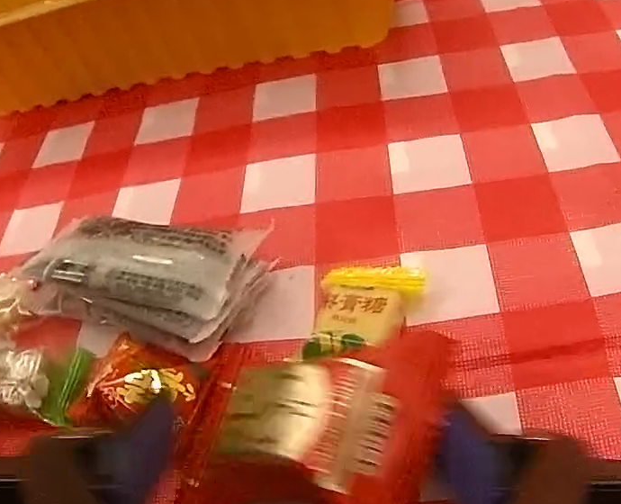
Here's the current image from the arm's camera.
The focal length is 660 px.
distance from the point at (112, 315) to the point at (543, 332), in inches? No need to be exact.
The distance is about 5 in.

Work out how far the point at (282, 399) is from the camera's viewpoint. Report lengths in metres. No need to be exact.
The depth is 0.13 m.

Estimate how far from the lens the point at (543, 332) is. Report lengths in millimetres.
Roughly 180 mm from the viewpoint.

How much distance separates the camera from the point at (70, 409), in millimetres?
Maybe 190 mm.

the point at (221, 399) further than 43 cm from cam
no

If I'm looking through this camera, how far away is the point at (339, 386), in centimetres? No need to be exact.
It's roughly 13 cm from the lens.

